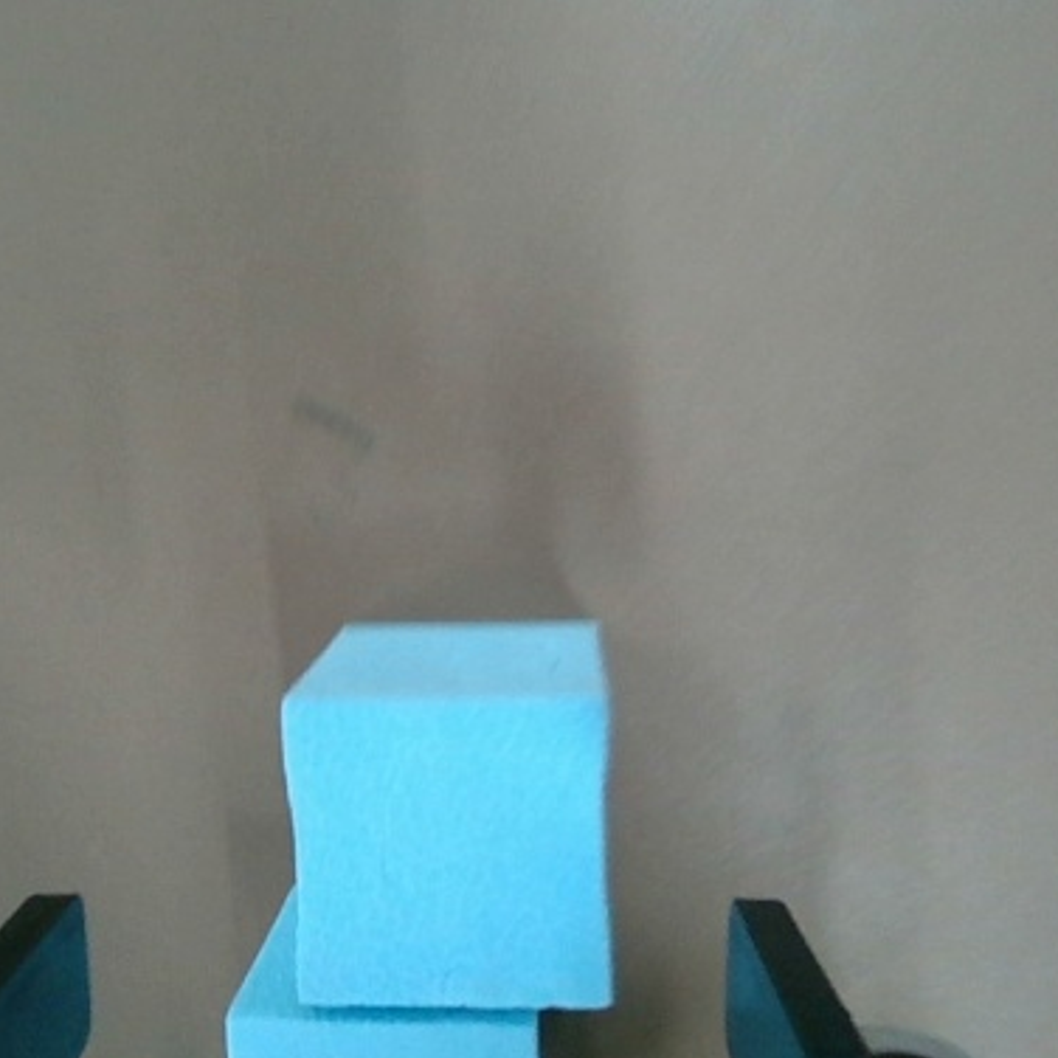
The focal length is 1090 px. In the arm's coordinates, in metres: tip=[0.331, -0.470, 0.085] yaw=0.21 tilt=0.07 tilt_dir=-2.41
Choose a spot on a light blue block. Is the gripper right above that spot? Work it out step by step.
Light blue block: pixel (445, 747)
Going straight down, the gripper lands at: (431, 868)
Gap right in the image ≈ 0.004 m
Gap up in the image ≈ 0.024 m
Image right, in the arm's axes = (cos(yaw), sin(yaw)) = (cos(0.21), sin(0.21)) = (0.978, 0.208)
Image up, in the arm's axes = (-sin(yaw), cos(yaw)) = (-0.208, 0.978)
Move = gap right × image right + gap up × image up = 0.004 × (0.978, 0.208) + 0.024 × (-0.208, 0.978) = (-0.001, 0.024) m
Goal = tip + move = (0.331, -0.470) + (-0.001, 0.024) = (0.330, -0.446) m
Length of the move = √((-0.001)² + 0.024²) = 0.024 m
Lined up (within 0.02 m)? 0.024 ≥ 0.02, so no
